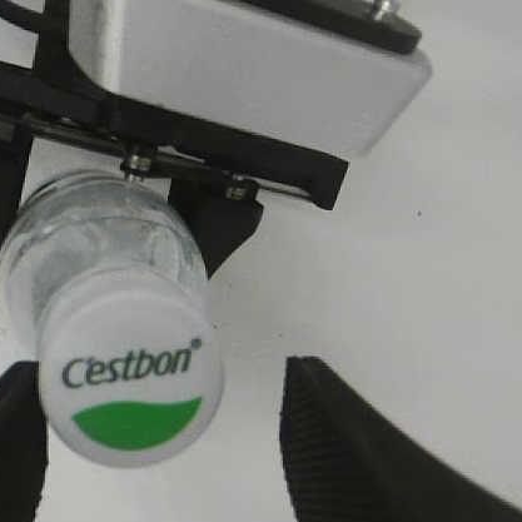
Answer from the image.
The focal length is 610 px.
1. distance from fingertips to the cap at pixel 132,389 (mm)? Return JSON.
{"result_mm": 24}
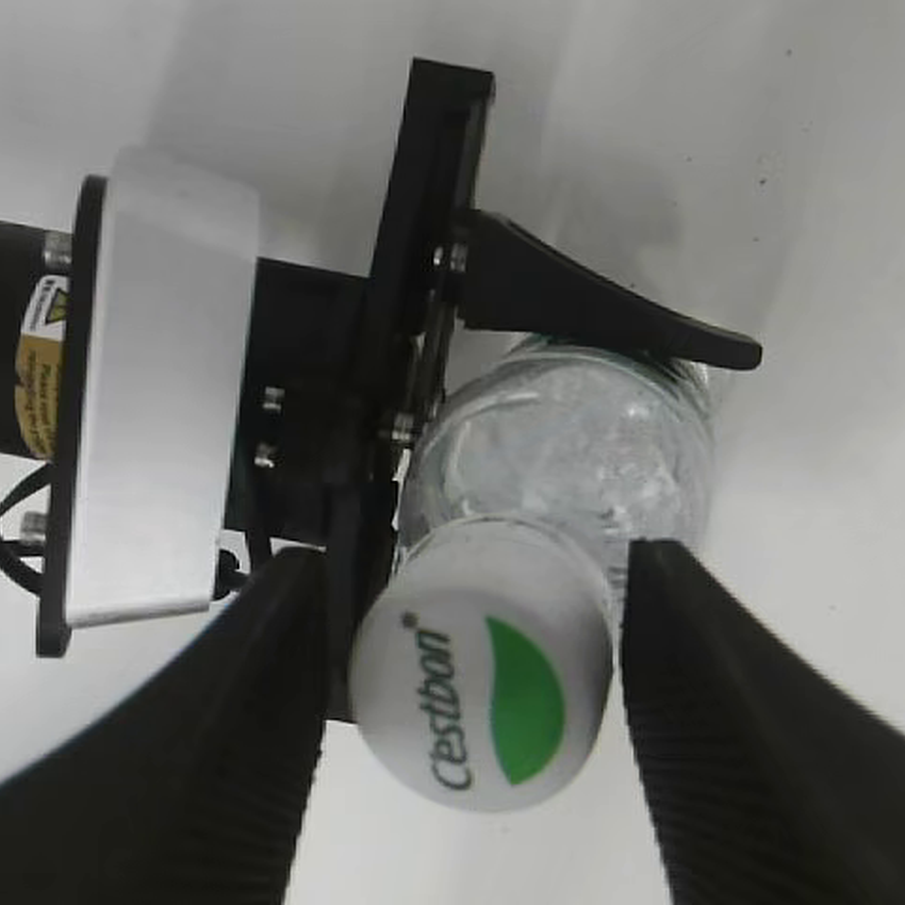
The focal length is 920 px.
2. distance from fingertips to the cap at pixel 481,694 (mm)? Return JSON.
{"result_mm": 16}
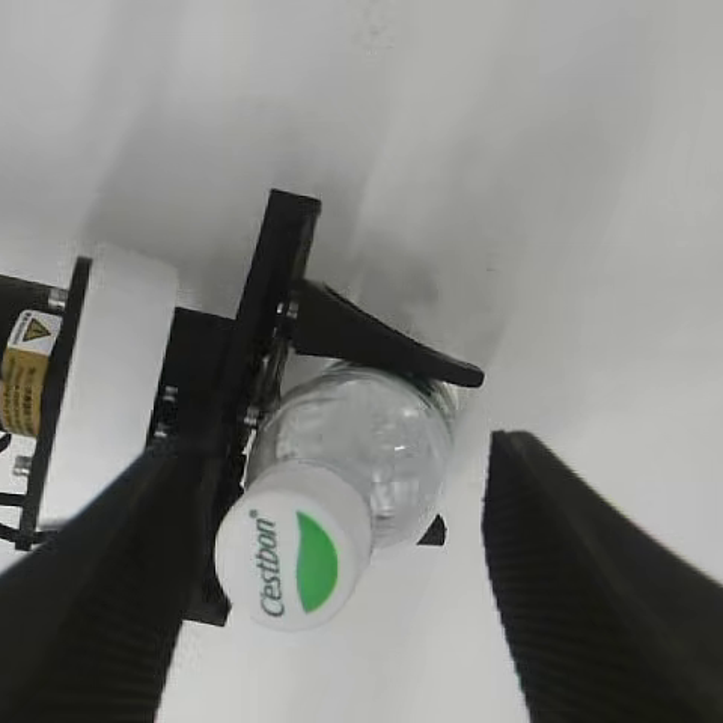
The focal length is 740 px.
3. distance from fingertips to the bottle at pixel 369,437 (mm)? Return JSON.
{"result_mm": 86}
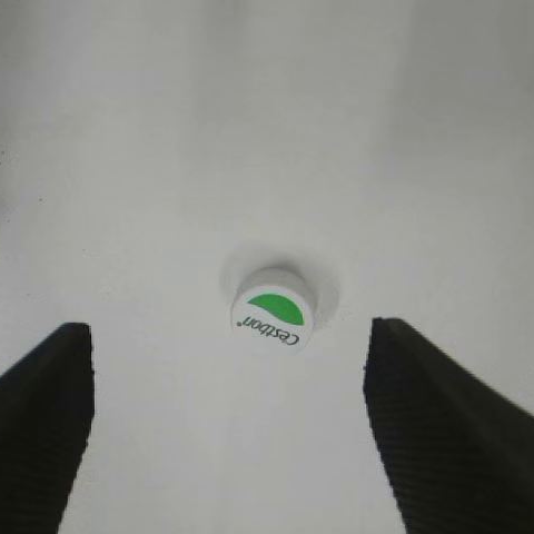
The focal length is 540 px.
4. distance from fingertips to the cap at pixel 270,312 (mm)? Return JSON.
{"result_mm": 68}
